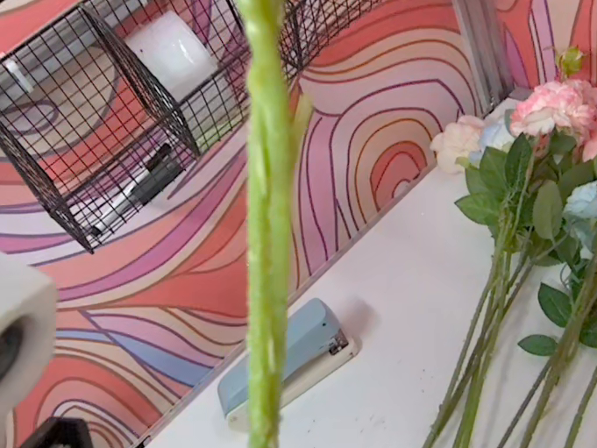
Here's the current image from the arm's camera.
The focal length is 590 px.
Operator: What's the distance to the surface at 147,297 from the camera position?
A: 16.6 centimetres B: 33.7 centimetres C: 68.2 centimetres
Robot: C
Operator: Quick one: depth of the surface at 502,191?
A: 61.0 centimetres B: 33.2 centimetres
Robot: A
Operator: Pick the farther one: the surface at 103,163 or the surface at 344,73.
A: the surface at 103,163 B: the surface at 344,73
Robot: B
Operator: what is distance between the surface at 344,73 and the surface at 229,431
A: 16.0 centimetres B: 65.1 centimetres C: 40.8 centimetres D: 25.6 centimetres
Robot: C
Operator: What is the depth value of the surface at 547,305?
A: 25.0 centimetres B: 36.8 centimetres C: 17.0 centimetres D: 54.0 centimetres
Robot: D
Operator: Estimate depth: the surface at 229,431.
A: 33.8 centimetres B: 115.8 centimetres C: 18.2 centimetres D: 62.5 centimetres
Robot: D
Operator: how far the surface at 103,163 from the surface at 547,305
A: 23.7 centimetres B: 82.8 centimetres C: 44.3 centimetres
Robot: C
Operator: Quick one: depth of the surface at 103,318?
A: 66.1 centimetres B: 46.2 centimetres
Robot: A
